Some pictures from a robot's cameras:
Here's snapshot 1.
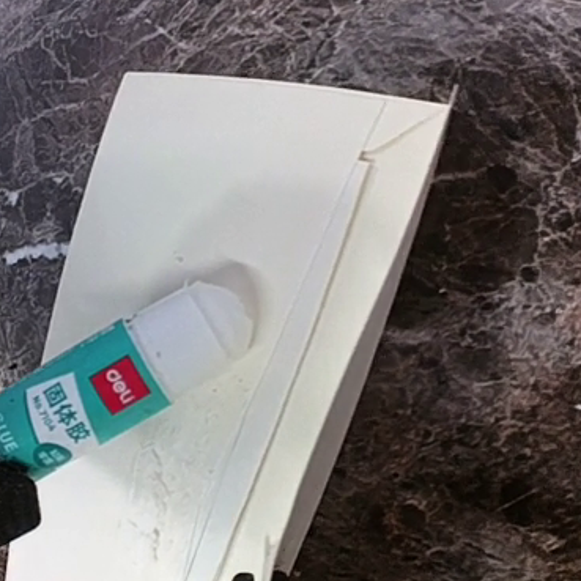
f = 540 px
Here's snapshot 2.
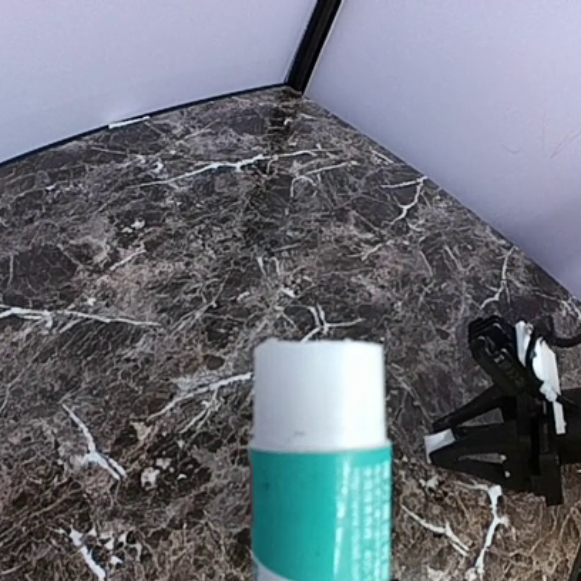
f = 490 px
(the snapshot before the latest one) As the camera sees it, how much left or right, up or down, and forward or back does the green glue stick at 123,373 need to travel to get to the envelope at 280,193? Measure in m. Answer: 0.034 right / 0.042 up / 0.015 forward
